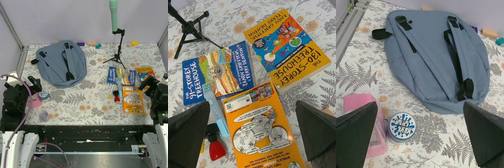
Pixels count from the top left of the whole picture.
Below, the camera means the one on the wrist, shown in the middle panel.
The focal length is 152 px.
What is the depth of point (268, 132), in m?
0.310
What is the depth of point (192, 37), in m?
0.507
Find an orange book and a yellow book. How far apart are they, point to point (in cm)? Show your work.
Orange book: at (260, 129), depth ~ 31.7 cm
Yellow book: at (287, 48), depth ~ 36.1 cm
Offset in the image plane ~ 19.1 cm
Depth offset = 36.1 - 31.7 = 4.4 cm
Distance = sqrt(offset in the image plane**2 + depth offset**2) = sqrt(19.1**2 + 4.4**2) = 19.6 cm
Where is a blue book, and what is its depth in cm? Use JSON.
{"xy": [215, 72], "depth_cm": 39.7}
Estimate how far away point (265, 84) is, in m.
0.343
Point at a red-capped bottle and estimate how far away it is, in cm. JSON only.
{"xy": [216, 147], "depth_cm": 32.7}
